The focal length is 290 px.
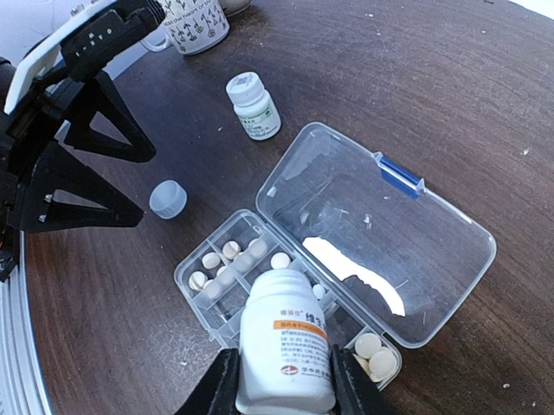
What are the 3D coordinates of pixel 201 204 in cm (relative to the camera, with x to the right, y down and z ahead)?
(-6.0, -0.1, 21.7)

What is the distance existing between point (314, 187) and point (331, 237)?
3.8 centimetres

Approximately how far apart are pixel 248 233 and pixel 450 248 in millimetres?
123

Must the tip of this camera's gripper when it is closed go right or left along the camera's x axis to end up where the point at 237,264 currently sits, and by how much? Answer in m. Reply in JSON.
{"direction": "left", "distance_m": 0.026}

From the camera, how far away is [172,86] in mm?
343

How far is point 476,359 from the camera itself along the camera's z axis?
111 mm

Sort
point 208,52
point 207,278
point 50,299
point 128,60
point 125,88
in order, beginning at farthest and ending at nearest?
point 128,60 > point 125,88 > point 208,52 > point 50,299 > point 207,278

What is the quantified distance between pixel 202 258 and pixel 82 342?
13.7cm

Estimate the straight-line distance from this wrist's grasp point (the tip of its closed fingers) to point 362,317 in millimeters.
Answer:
51

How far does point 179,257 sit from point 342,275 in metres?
0.11

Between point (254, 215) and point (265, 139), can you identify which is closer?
point (254, 215)

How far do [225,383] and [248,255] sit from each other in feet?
0.33

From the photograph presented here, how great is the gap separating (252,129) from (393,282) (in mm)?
150

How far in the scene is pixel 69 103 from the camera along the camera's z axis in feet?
0.45

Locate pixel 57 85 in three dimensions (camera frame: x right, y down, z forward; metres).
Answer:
(-0.137, -0.074, 0.133)

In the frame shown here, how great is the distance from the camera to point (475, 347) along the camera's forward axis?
4.48 inches

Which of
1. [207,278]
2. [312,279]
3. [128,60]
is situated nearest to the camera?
[312,279]

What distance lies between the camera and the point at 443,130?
185 mm

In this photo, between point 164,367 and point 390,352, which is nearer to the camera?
point 390,352

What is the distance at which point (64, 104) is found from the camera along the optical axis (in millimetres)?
133

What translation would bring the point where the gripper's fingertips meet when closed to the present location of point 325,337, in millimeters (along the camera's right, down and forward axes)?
(14, -9, 1)

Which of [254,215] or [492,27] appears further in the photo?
[492,27]

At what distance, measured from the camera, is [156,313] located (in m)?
0.18

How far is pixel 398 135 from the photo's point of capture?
0.20 m

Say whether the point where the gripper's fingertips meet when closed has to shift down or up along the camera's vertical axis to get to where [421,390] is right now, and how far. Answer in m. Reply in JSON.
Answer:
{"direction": "down", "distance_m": 0.036}

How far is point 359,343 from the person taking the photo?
12.1 centimetres

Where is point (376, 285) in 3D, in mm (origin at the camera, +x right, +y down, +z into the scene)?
(51, 43, 148)
